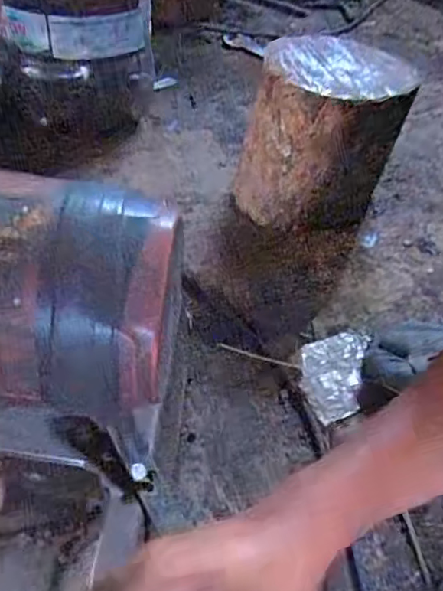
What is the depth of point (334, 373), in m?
0.583
